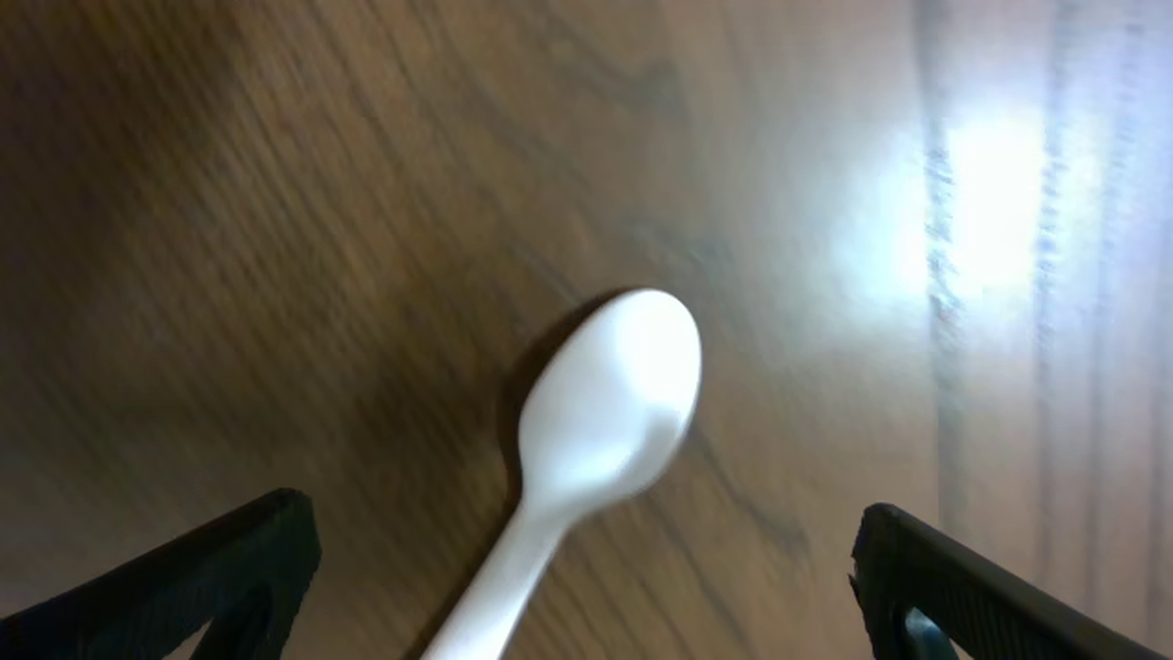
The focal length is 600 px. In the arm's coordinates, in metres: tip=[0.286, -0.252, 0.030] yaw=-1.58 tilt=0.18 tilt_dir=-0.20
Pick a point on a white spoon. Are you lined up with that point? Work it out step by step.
White spoon: pixel (613, 396)
Going straight down, the gripper lands at: (575, 443)
Error right in the picture ≈ 0.008 m
Error up in the picture ≈ 0.011 m
Picture right, in the arm's axes = (cos(yaw), sin(yaw)) = (cos(-1.58), sin(-1.58)) = (-0.009, -1.000)
Picture up, in the arm's axes = (-sin(yaw), cos(yaw)) = (1.000, -0.009)
Move = error right * picture right + error up * picture up = 0.008 * (-0.009, -1.000) + 0.011 * (1.000, -0.009) = (0.011, -0.008) m
Target = tip + move = (0.286, -0.252) + (0.011, -0.008) = (0.297, -0.260) m
Length of the move = sqrt(0.011^2 + (-0.008)^2) = 0.014 m
Lined up (within 0.02 m)? 0.014 < 0.02, so yes
